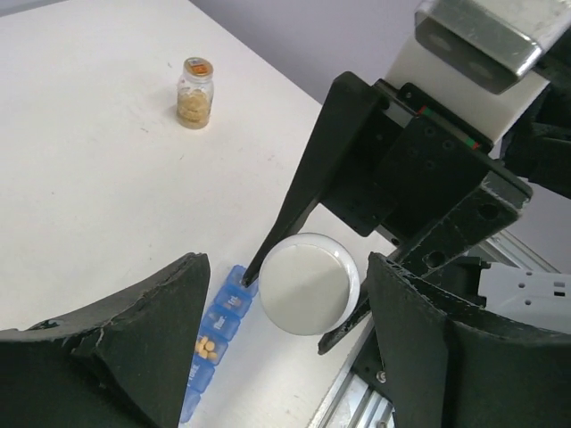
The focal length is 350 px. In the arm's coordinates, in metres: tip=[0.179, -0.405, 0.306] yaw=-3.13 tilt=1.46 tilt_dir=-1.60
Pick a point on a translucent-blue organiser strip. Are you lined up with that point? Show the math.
Translucent-blue organiser strip: pixel (230, 305)
Going straight down, the gripper lands at: (286, 259)
Gap right in the picture ~ 0.022 m, after correcting for the viewing angle (in raw pixels, the point is left of the landing spot)
Gap up in the picture ~ 0.067 m, after correcting for the viewing angle (in raw pixels, the point is below the landing spot)
Picture right, in the arm's axes = (cos(yaw), sin(yaw)) = (cos(-3.13), sin(-3.13)) = (-1.000, -0.012)
Picture up, in the arm's axes = (-sin(yaw), cos(yaw)) = (0.012, -1.000)
Move = gap right * picture right + gap up * picture up = 0.022 * (-1.000, -0.012) + 0.067 * (0.012, -1.000) = (-0.021, -0.067) m
Target = tip + move = (0.179, -0.405) + (-0.021, -0.067) = (0.158, -0.472) m
Length of the move = sqrt((-0.021)**2 + (-0.067)**2) = 0.070 m
Lined up (within 0.02 m)? 0.070 >= 0.02, so no
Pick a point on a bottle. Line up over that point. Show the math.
Bottle: pixel (194, 88)
Going straight down, the gripper lands at: (286, 259)
Gap right in the picture ~ -0.067 m
Gap up in the picture ~ 0.337 m
Picture right, in the arm's axes = (cos(yaw), sin(yaw)) = (cos(-3.13), sin(-3.13)) = (-1.000, -0.012)
Picture up, in the arm's axes = (-sin(yaw), cos(yaw)) = (0.012, -1.000)
Move = gap right * picture right + gap up * picture up = -0.067 * (-1.000, -0.012) + 0.337 * (0.012, -1.000) = (0.071, -0.336) m
Target = tip + move = (0.179, -0.405) + (0.071, -0.336) = (0.250, -0.741) m
Length of the move = sqrt(0.071**2 + (-0.336)**2) = 0.343 m
Lined up before the move (within 0.02 m)? 0.343 >= 0.02, so no
